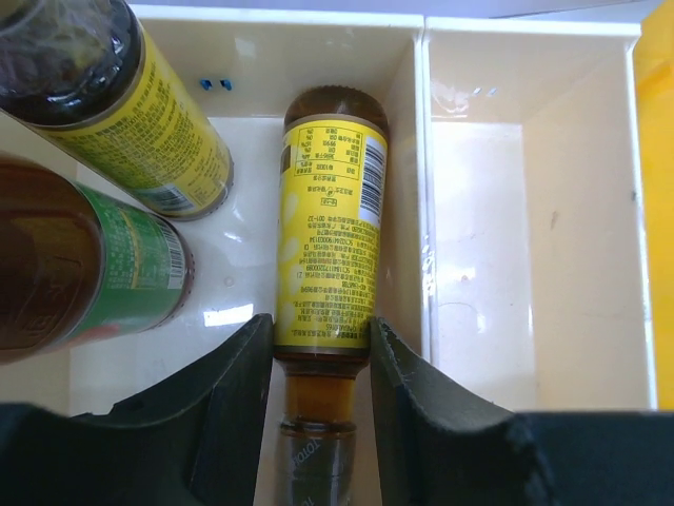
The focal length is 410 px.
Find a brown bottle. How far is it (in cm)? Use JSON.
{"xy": [335, 141], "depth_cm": 14.1}
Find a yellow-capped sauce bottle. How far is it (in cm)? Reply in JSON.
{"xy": [87, 79], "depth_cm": 8.6}
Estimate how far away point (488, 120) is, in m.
0.20
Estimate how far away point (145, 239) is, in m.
0.13
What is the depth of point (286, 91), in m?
0.17
